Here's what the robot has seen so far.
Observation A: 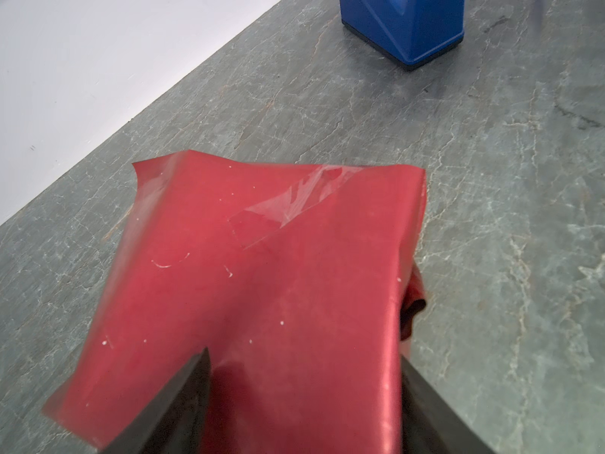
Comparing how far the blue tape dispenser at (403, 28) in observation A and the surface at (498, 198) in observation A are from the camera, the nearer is the surface at (498, 198) in observation A.
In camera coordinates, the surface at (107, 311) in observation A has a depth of 123 millimeters.
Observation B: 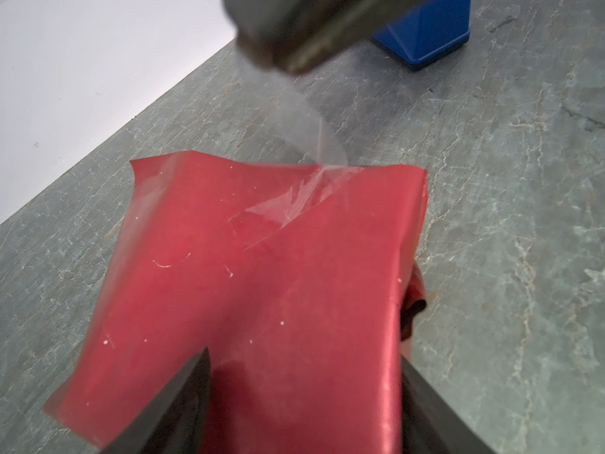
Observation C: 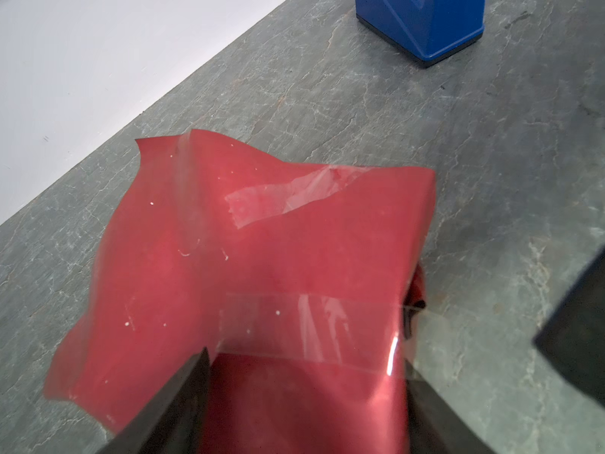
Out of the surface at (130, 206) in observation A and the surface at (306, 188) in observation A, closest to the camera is the surface at (306, 188) in observation A.
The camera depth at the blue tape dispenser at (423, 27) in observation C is 238 millimeters.
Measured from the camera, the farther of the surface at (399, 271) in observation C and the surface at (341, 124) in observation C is the surface at (341, 124) in observation C.
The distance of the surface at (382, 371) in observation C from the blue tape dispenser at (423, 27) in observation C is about 280 millimeters.
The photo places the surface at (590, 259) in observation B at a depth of 150 millimeters.
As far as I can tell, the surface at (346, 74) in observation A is 290 millimeters from the camera.
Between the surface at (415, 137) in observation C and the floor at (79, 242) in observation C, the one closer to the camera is the surface at (415, 137) in observation C.
